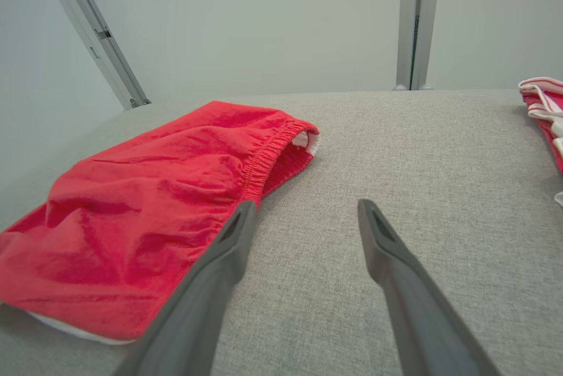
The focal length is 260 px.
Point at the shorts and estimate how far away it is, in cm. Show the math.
Location: (146, 209)
Edge pixels: (25, 310), (292, 116)
Size in pixels = sqrt((292 - 25)^2 + (310 - 116)^2) = 330 px
Real size: about 22.9 cm
Distance = focal length * real size / size in pixels = 260 * 22.9 / 330 = 18.0 cm
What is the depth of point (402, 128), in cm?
27.7
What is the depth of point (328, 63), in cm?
72.3
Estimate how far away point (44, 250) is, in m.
0.162
